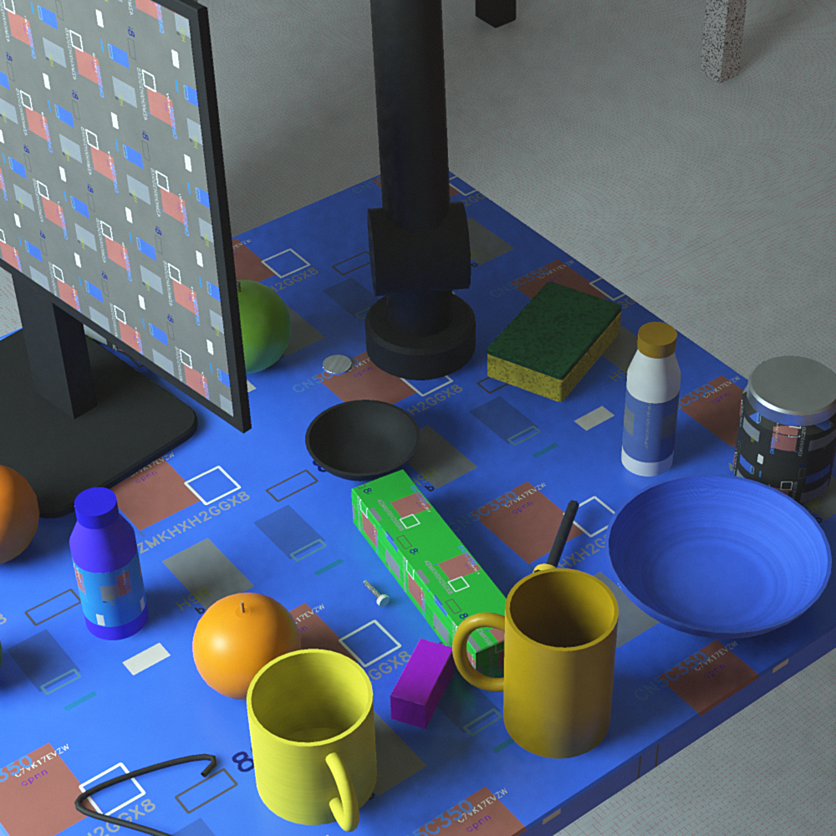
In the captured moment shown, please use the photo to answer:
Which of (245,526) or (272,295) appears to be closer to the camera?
(245,526)

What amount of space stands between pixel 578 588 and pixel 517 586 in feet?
0.15

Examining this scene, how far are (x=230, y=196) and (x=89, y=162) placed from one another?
2.10m

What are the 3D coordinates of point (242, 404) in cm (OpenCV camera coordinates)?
(-12.4, -1.0, 128.8)

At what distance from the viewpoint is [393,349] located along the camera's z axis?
5.115ft

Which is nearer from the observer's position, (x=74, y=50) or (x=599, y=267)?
(x=74, y=50)

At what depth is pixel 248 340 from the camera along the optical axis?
5.047ft

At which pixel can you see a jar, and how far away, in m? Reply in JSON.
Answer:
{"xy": [788, 426], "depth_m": 1.397}

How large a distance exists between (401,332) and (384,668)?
35.4cm

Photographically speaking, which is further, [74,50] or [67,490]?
[67,490]

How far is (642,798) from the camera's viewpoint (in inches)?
90.59

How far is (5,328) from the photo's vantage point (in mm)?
3064

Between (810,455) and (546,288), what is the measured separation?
12.59 inches

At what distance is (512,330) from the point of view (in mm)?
1577

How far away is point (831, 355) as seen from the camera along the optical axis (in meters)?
2.97

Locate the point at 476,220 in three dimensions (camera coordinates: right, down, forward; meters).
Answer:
(0.056, -0.192, 1.760)

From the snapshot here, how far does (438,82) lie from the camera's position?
57.56 inches

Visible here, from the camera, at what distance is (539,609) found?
1.27 m

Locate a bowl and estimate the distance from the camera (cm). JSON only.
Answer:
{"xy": [362, 439], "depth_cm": 151.4}
